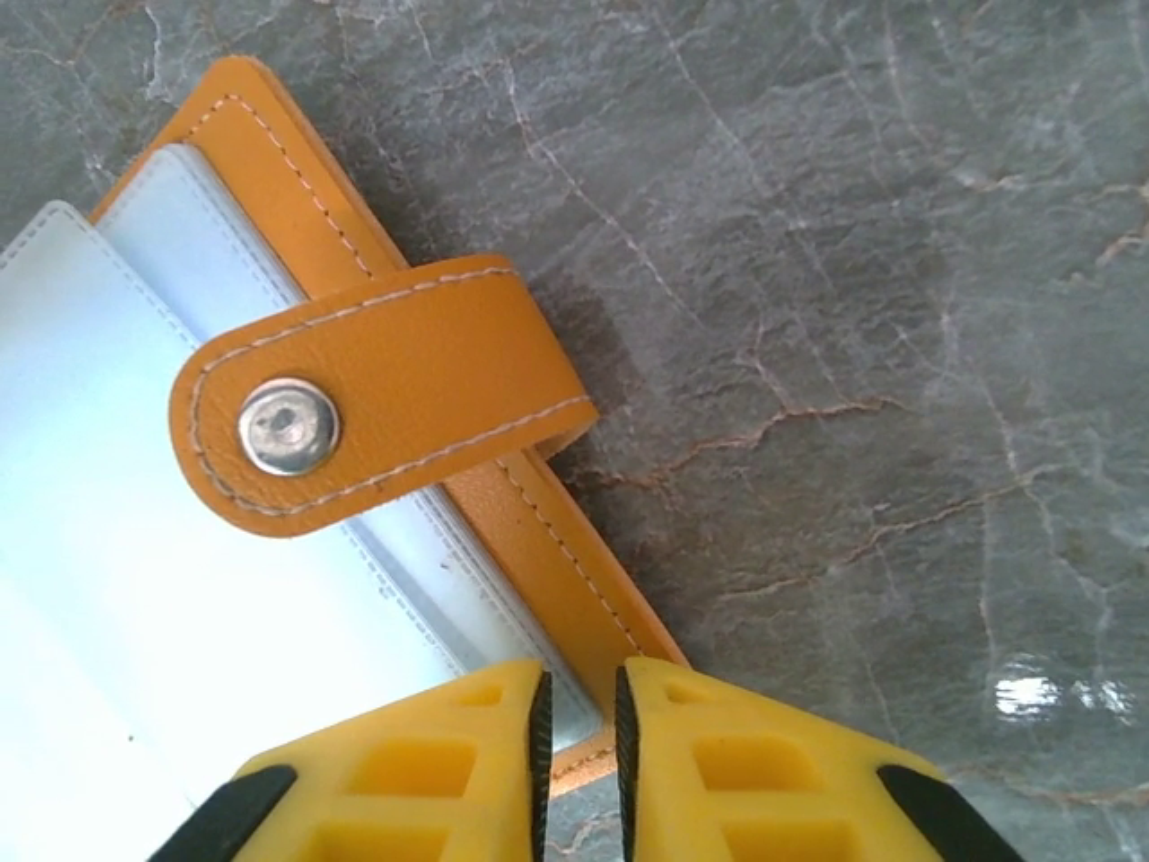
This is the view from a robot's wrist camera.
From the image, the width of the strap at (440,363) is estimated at 2.1 cm.
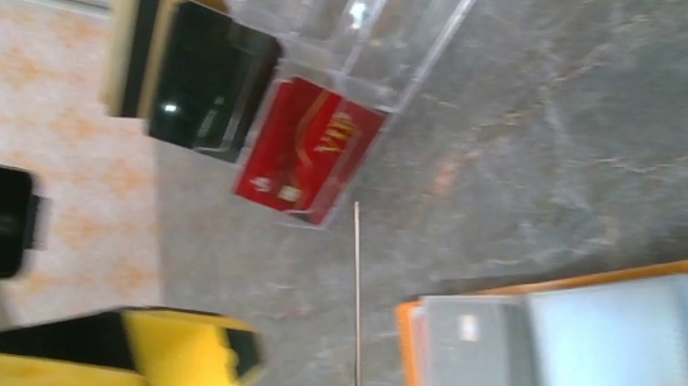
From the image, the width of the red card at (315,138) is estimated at 5.8 cm.
